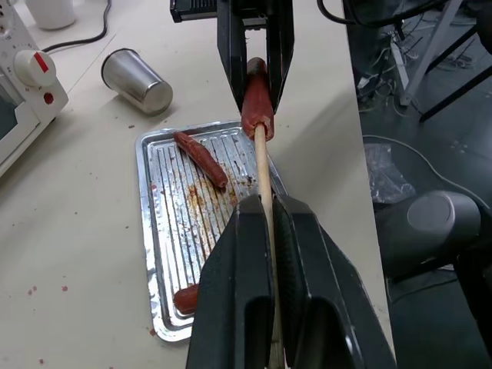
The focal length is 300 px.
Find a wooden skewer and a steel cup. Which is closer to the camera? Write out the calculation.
Wooden skewer: at (261, 164), depth ≈ 11.0 cm
Steel cup: at (139, 81), depth ≈ 36.0 cm
Comparison: 11.0 < 36.0
Answer: wooden skewer
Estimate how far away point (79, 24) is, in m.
0.582
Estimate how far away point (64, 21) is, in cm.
56.3
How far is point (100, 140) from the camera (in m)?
0.367
